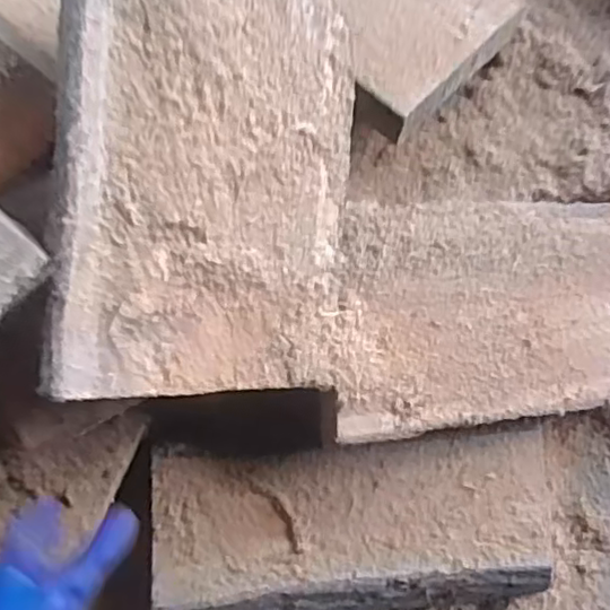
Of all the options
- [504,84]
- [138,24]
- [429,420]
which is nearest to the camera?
[138,24]

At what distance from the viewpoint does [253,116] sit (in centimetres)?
77.5

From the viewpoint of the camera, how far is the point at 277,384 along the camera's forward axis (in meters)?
0.818

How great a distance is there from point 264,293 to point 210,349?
8.5cm

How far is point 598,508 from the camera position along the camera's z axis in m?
0.960

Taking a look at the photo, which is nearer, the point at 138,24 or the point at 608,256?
the point at 138,24

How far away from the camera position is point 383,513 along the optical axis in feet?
3.022

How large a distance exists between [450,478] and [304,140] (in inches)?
18.64

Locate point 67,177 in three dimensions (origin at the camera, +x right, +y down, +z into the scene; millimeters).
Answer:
(-215, -120, 718)

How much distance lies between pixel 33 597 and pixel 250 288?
14.45 inches

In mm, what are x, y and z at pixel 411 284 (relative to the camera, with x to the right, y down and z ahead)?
(139, -26, 868)

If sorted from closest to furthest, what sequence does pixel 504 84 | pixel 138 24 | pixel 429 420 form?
pixel 138 24 < pixel 429 420 < pixel 504 84

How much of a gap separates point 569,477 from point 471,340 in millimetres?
292

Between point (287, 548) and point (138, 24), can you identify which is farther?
point (287, 548)

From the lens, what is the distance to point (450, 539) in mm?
905

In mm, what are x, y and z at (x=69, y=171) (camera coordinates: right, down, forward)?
(-212, -126, 716)

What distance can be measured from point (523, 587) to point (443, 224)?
50.3cm

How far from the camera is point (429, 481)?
0.916m

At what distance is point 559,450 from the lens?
3.184 feet

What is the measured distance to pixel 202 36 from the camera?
29.36 inches

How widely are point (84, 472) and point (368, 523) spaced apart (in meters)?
0.363

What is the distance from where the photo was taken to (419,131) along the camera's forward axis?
103.5cm

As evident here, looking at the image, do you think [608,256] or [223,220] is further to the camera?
[608,256]
